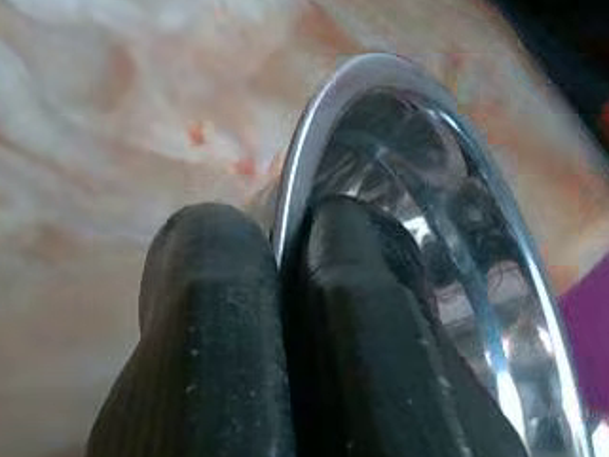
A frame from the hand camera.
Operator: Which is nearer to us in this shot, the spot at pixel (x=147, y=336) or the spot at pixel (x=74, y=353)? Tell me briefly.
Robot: The spot at pixel (x=147, y=336) sits closer.
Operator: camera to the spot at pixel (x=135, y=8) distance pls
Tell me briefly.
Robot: About 33.5 cm from the camera.
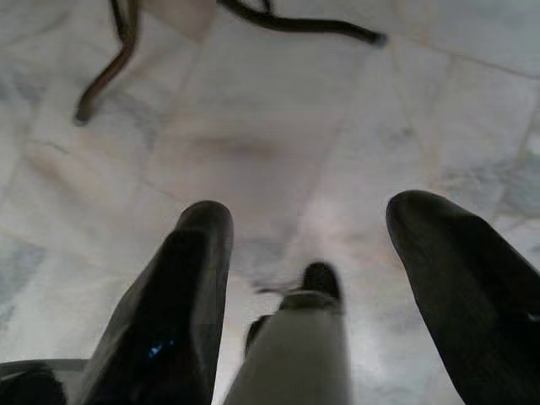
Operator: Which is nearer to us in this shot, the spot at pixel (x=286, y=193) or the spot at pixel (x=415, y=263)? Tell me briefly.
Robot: The spot at pixel (x=415, y=263) sits closer.
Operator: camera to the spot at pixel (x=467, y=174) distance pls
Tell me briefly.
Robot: About 61.3 cm from the camera.
